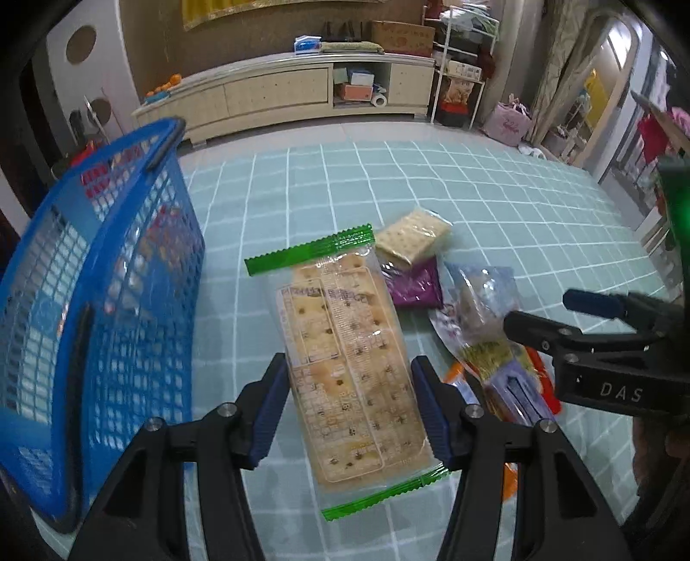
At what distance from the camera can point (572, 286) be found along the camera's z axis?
0.228 metres

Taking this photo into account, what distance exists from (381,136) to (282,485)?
4.609 ft

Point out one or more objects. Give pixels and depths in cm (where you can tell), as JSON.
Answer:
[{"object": "blue basket", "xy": [99, 302]}, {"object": "cracker pack", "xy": [349, 358], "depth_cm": 11.5}]

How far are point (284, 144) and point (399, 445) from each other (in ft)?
4.354

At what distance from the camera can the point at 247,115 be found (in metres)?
1.110

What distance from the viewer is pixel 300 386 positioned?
10.8cm

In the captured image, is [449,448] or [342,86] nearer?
[449,448]

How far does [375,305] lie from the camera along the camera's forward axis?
126 millimetres

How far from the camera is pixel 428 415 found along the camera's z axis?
8.7cm

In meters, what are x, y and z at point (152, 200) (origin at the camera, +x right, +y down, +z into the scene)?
(-0.116, -0.053, 0.118)

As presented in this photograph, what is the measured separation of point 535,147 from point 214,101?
2033 mm

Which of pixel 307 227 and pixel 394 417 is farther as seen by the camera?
pixel 307 227

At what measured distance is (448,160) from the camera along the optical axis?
13.12 inches

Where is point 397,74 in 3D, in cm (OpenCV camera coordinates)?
(26.4, -117.1, 106.5)

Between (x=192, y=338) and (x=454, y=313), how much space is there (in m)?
0.209

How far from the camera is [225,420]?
6.8 centimetres

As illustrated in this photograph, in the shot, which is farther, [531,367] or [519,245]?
[519,245]

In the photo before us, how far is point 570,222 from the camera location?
289 mm
